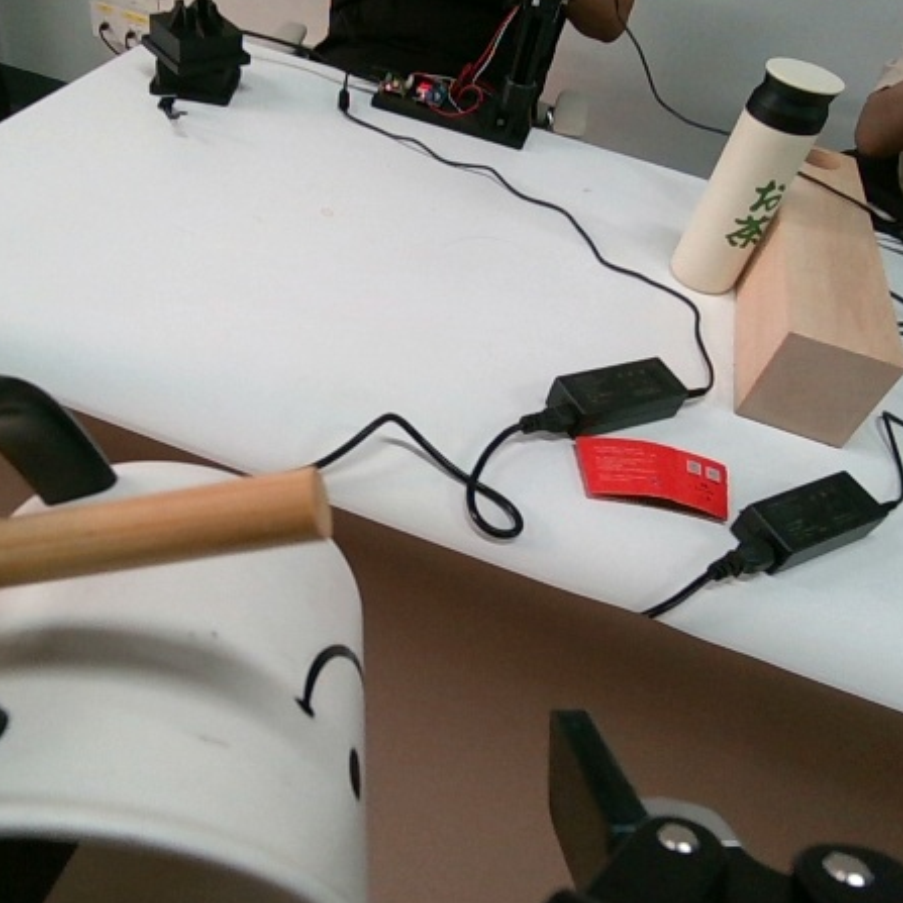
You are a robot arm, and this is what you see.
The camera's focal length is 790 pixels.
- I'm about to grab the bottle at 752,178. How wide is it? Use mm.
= 65
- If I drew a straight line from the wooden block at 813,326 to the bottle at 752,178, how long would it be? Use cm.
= 17.5
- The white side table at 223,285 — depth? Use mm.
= 673
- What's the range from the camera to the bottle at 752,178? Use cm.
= 70.2
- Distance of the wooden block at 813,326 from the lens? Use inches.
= 23.9
